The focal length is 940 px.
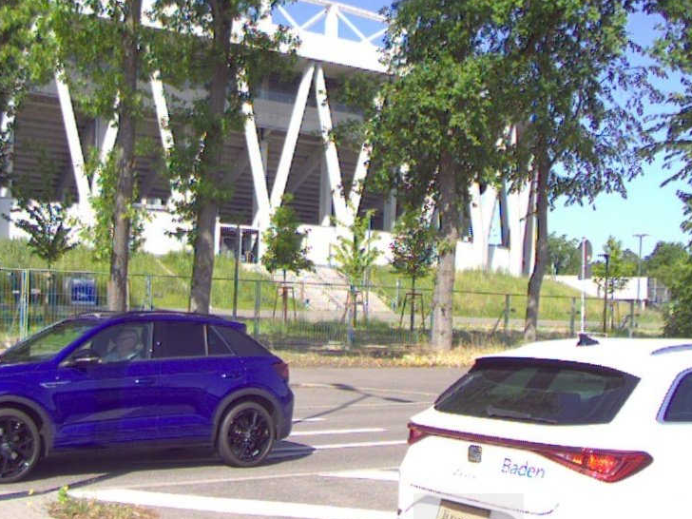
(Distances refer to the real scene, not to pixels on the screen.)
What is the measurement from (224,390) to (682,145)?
91.6 ft

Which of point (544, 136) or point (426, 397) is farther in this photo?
point (544, 136)

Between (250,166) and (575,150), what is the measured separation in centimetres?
5108

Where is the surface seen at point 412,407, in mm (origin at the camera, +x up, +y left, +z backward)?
(-650, -291, -4314)

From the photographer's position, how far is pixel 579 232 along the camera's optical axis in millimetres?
23947

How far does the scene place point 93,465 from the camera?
874 cm

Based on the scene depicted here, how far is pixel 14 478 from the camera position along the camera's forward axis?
7957mm

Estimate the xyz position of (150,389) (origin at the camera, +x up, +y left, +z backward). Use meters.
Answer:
(-1.21, 1.91, -8.87)

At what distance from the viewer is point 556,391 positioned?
14.9 feet

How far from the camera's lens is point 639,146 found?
30.7m

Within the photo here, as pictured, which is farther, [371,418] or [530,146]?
[530,146]

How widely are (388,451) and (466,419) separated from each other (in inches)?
14.5

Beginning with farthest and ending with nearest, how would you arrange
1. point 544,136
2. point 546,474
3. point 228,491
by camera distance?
point 544,136 > point 228,491 > point 546,474

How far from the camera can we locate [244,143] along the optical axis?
77.8 meters

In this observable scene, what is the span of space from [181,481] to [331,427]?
156 inches

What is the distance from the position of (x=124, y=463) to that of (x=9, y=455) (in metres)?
1.22

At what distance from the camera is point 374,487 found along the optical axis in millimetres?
4176

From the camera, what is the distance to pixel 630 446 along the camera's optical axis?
4.60 meters

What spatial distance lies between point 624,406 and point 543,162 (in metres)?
26.9

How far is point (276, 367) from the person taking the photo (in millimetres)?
9847

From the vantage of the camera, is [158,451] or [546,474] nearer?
[546,474]

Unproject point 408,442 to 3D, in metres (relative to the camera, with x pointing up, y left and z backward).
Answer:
(-0.77, -0.26, -4.13)

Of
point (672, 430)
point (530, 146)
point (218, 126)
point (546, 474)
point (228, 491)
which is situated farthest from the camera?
point (530, 146)
